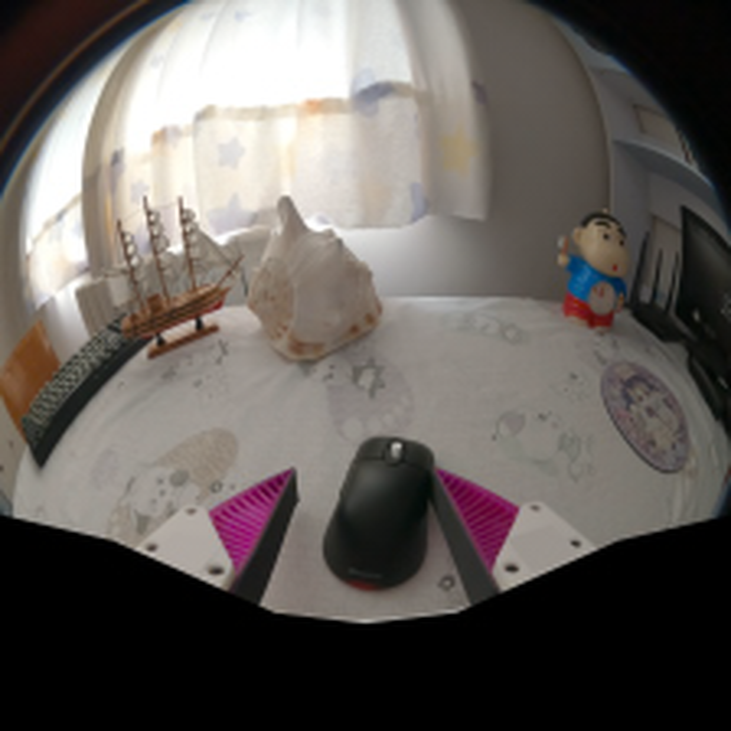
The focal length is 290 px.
**Question:** Who is nearer to the camera, the small cartoon figurine or pixel (223, 181)? Don't guess: give "skip" if it isn't shown.
**Answer:** small cartoon figurine

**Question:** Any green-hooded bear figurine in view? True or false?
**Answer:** false

**Question:** If I'm looking through this camera, how far away is the large conch shell? In cm, please. Round it. Digits only. Don't guess: give "skip" if it isn't shown.
**Answer:** 32

**Question:** Find a model sailing ship. Give the pixel, then the depth in cm. Don't guess: give "skip" if it isn't shown.
**Answer:** (171, 269), 32 centimetres

**Question:** Locate a white patterned tablecloth and estimate the distance from the camera (cm). Don't guess: give "skip" if it isn't shown.
**Answer:** (230, 425), 26 centimetres

**Question:** Looking at this photo, what's the depth of pixel (132, 442)? In cm, please. Round it. Digits only.
**Answer:** 22

